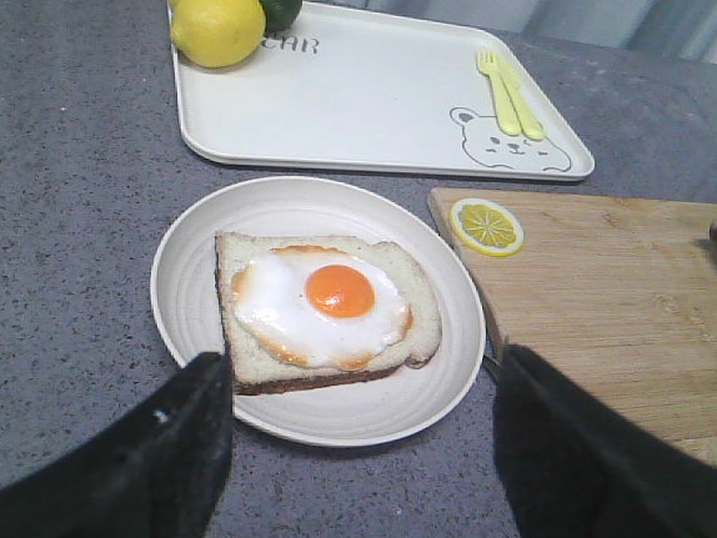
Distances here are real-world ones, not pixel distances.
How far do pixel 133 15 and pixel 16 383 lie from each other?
37.5 centimetres

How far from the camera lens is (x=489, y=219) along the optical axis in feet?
1.499

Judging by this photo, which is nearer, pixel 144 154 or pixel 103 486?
pixel 103 486

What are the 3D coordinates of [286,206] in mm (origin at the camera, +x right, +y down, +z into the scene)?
(-49, -42, 413)

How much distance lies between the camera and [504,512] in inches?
12.60

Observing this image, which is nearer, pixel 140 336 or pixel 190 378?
pixel 190 378

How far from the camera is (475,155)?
53.6cm

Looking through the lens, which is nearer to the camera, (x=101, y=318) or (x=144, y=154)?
(x=101, y=318)

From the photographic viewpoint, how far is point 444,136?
1.786 ft

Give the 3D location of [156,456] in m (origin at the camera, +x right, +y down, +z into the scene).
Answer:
(-0.026, 0.024, 0.080)

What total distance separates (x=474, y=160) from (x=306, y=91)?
159 mm

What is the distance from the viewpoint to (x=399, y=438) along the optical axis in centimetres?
30.7

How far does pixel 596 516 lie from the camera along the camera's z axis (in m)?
0.080

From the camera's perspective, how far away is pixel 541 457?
0.310 ft

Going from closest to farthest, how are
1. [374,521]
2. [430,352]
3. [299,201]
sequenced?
[374,521]
[430,352]
[299,201]

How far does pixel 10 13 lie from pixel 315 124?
26.4 cm

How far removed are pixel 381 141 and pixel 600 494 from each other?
1.491ft

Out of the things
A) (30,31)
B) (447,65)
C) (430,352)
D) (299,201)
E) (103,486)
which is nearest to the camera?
(103,486)

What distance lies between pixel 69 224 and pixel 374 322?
0.193 meters

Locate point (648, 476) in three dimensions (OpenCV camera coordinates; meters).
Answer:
(0.034, 0.024, 0.073)

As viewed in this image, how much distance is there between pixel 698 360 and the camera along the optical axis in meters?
0.419

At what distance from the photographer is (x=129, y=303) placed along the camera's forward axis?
1.135ft

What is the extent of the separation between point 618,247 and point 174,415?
1.498 ft
